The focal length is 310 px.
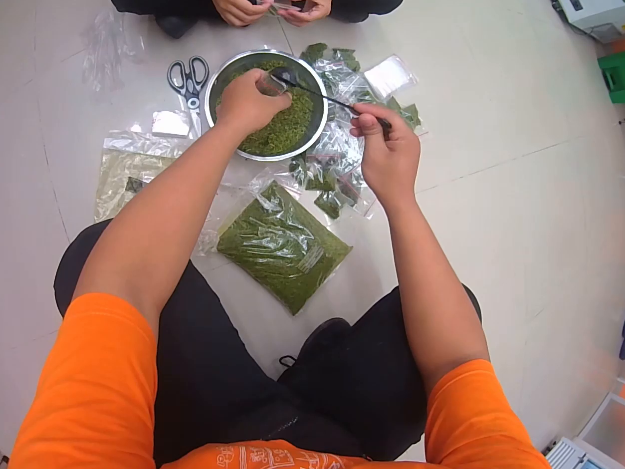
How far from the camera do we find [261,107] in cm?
38.7

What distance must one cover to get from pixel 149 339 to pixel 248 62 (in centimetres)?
55.1

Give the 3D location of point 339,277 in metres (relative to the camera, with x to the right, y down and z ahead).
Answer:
(0.060, 0.094, 0.676)

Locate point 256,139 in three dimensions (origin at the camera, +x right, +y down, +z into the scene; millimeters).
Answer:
(-106, -184, 570)

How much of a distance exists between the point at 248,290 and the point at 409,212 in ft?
1.278

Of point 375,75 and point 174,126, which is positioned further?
point 375,75

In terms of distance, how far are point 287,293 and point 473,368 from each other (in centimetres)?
38.8

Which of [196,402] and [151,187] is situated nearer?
[151,187]

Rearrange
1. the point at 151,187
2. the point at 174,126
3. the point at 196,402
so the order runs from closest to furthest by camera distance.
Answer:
1. the point at 151,187
2. the point at 196,402
3. the point at 174,126

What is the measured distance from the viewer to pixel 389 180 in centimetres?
35.9

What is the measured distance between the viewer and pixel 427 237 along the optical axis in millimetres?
367

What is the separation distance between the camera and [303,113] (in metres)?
0.588

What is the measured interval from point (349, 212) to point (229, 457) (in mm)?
538

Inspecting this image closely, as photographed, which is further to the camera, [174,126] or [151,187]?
[174,126]

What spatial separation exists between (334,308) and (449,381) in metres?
0.396

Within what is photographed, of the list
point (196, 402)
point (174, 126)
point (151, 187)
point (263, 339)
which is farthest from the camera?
point (263, 339)

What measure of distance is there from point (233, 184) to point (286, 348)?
0.368 m

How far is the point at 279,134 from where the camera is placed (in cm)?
57.7

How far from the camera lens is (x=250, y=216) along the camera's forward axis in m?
0.590

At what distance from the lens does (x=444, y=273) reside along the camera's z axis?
356mm

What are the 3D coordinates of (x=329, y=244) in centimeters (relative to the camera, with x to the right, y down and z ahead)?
(3.4, 2.0, 61.8)

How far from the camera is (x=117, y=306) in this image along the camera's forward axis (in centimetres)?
20.6

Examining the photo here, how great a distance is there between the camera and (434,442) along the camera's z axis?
26.3 cm
